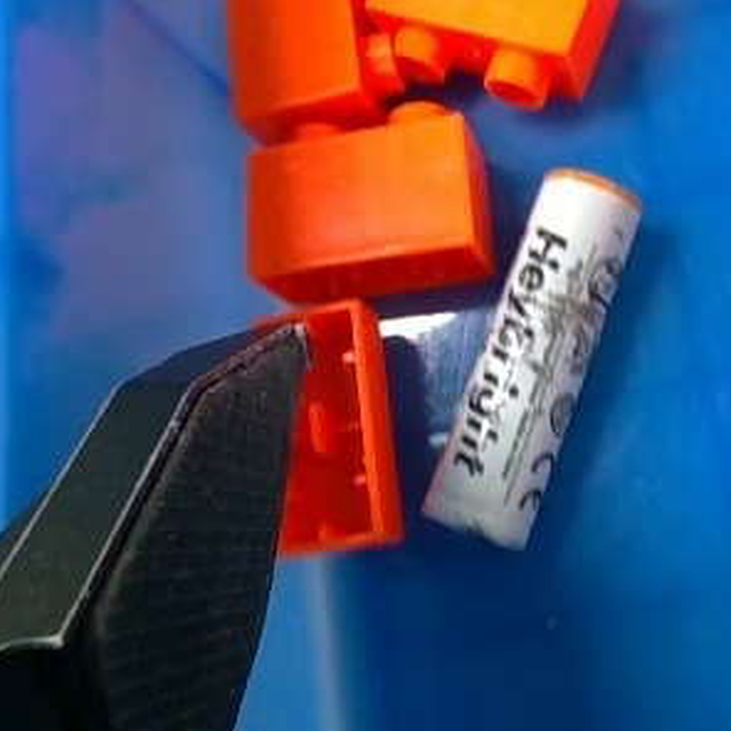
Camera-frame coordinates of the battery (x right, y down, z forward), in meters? (0.002, 0.019, 0.123)
